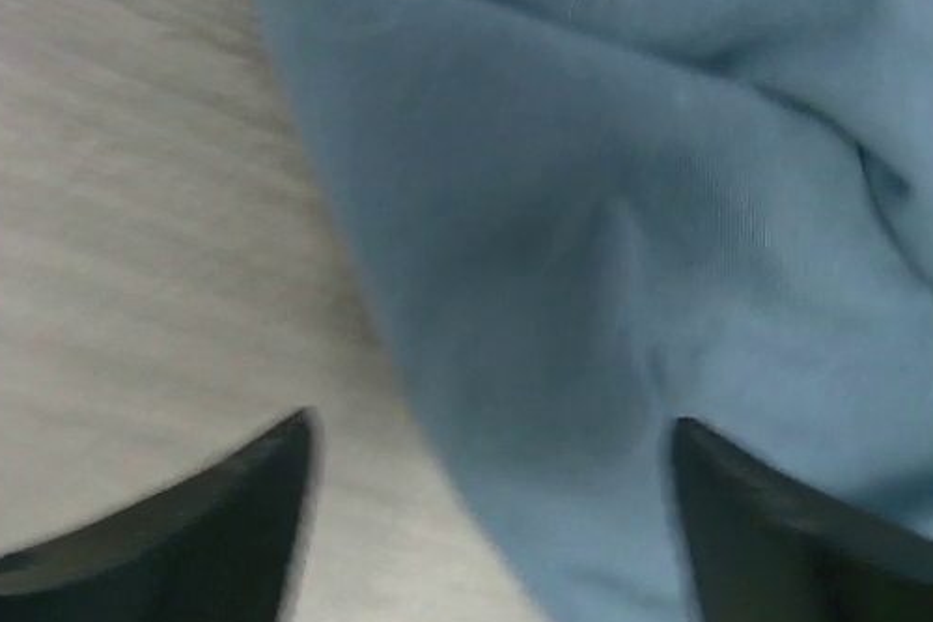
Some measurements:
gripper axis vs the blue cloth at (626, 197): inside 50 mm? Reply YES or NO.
YES
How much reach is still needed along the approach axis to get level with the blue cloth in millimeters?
The axial distance from the jaws to the blue cloth is 46 mm.
